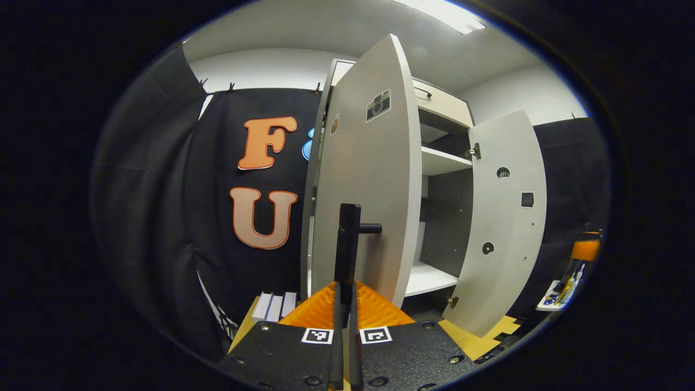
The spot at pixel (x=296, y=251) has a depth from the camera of 16.5 in.
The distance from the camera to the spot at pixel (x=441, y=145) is 14.0 in.
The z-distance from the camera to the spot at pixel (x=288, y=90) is 16.7 in.
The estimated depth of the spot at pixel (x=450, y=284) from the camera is 10.1 in.
